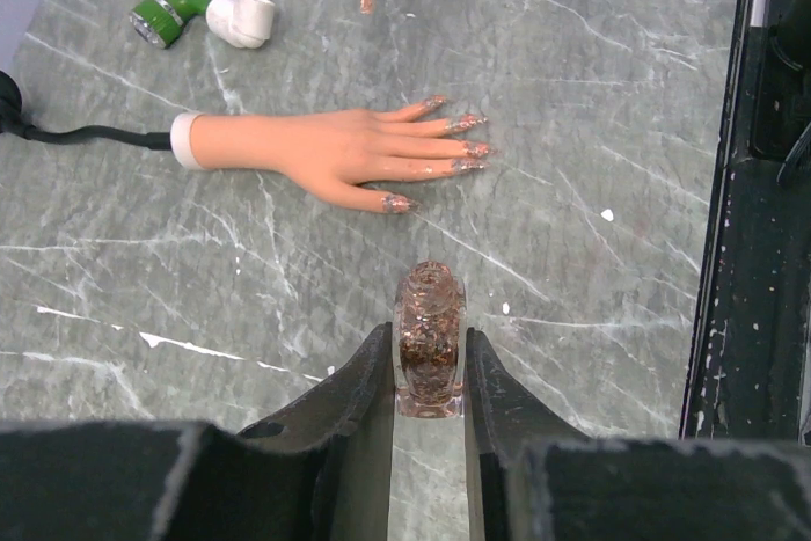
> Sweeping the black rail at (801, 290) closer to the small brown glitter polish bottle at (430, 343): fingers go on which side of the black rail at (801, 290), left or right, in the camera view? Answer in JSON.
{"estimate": "right"}
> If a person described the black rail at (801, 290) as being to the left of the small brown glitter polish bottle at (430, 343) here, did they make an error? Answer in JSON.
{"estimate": "yes"}
